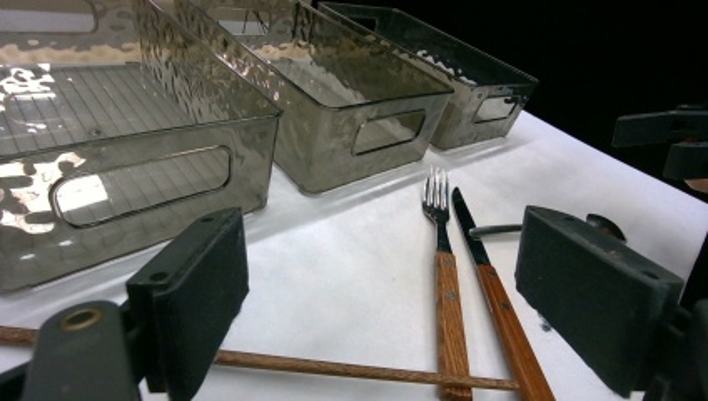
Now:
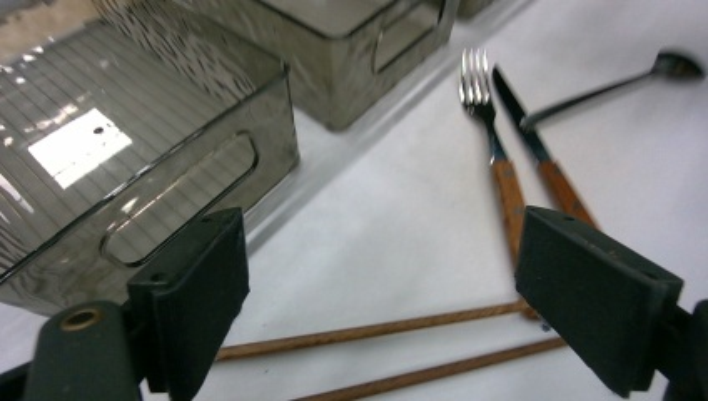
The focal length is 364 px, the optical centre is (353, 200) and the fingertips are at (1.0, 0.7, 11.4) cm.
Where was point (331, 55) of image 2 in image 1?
[319, 121]
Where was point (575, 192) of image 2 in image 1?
[504, 295]
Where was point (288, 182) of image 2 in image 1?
[248, 219]
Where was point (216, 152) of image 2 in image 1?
[193, 154]
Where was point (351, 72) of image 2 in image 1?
[332, 142]
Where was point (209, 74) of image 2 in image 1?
[213, 117]
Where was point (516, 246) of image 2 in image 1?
[443, 325]
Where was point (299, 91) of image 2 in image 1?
[286, 153]
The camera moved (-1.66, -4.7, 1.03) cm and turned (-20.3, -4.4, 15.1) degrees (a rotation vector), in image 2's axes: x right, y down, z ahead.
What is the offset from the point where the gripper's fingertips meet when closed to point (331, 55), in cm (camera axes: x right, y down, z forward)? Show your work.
In image 1: (319, 121)
Lens distortion: small
Without the rotation = (319, 121) rotated by (20.3, 4.4, -15.1) degrees = (303, -19)
Shift in y = -19 − 55 = -74 px
Pixels from centre = -19 − 200 = -219 px
Depth = (focal length × move down − pixels from centre × move ahead) ÷ shift = (364 × (-4.7) − (-219) × 1.03) ÷ (-74) = (-1710.8 − (-225.57)) ÷ (-74) = -1485.23 ÷ (-74) = 20.1 cm
Right of the camera = (x − centre x) × depth ÷ focal length = (331 − 353) × 20.1 ÷ 364 = -1.2 cm
Down from the camera = (y − centre y) × depth ÷ focal length = (55 − 200) × 20.1 ÷ 364 = -8.0 cm
Offset = (right, down, depth) − fingertips = (-1.2, -8.0, 20.1) − (1.0, 0.7, 11.4) = (-2.2, -8.7, 8.7) cm
Between the fingers? no
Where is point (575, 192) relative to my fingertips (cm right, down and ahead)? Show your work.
In image 1: (504, 295)
Lens distortion: small
Without the rotation = (504, 295) rotated by (20.3, 4.4, -15.1) degrees = (539, 119)
Shift in y = 119 − 192 = -73 px
Pixels from centre = 119 − 200 = -81 px
Depth = (focal length × move down − pixels from centre × move ahead) ÷ shift = (364 × (-4.7) − (-81) × 1.03) ÷ (-73) = (-1710.8 − (-83.43)) ÷ (-73) = -1627.37 ÷ (-73) = 22.3 cm
Right of the camera = (x − centre x) × depth ÷ focal length = (575 − 353) × 22.3 ÷ 364 = 13.6 cm
Down from the camera = (y − centre y) × depth ÷ focal length = (192 − 200) × 22.3 ÷ 364 = -0.5 cm
Offset = (right, down, depth) − fingertips = (13.6, -0.5, 22.3) − (1.0, 0.7, 11.4) = (12.6, -1.2, 10.9) cm
Between the fingers? no
